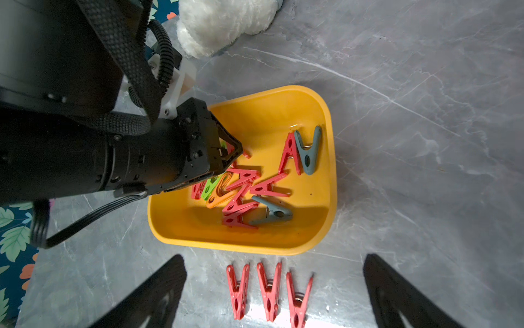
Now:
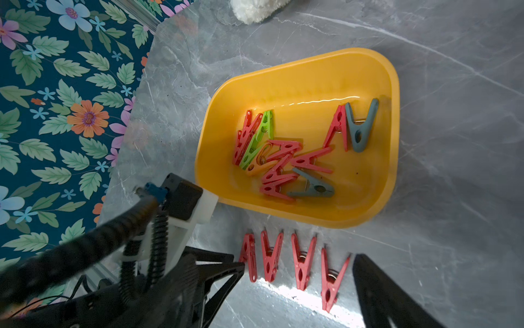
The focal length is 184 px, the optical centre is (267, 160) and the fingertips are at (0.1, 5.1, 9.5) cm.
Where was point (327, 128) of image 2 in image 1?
[280, 154]
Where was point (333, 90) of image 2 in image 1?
[282, 119]
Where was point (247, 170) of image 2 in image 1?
[208, 203]
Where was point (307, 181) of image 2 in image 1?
[267, 207]
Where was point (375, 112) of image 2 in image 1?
[319, 138]
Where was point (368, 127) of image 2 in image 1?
[314, 151]
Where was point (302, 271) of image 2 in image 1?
[270, 301]
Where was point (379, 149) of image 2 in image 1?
[326, 171]
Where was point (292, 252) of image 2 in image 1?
[259, 282]
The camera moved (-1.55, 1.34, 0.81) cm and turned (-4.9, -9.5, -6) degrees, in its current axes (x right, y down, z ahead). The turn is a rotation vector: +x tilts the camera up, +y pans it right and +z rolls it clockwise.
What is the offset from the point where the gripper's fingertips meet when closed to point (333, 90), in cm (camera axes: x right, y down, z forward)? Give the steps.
Match in image 1: (282, 119)
Lens distortion: small
With the camera's turn undone = (282, 119) rotated by (4.9, 9.5, 6) degrees = (319, 104)
Disparity in x = 319 - 333 = -14 px
Pixels from centre = 319 - 267 = 52 px
Depth = (focal length * move right - pixels from centre * move ahead) / disparity = (184 * (-1.55) - 52 * 0.81) / (-14) = (-285.2 - 42.12) / (-14) = -327.32 / (-14) = 23.4 cm
Right of the camera ~ 8.3 cm
Down from the camera ~ -8.2 cm
From the fingertips = (right, down, depth) - fingertips = (8.3, -8.2, 23.4) - (0.1, 5.1, 9.5) = (8.2, -13.3, 13.9) cm
Would the fingertips close on that exact spot? no
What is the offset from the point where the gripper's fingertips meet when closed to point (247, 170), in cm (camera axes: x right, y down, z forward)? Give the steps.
Match in image 1: (208, 203)
Lens distortion: small, but non-square pixels can throw off triangulation
Estimated depth ~ 27.8 cm
Right of the camera = (x - centre x) * depth / focal length = (247 - 267) * 27.8 / 184 = -3.0 cm
Down from the camera = (y - centre y) * depth / focal length = (170 - 160) * 27.8 / 184 = 1.5 cm
From the fingertips = (right, down, depth) - fingertips = (-3.0, 1.5, 27.8) - (0.1, 5.1, 9.5) = (-3.1, -3.6, 18.3) cm
Would the fingertips close on that exact spot? no
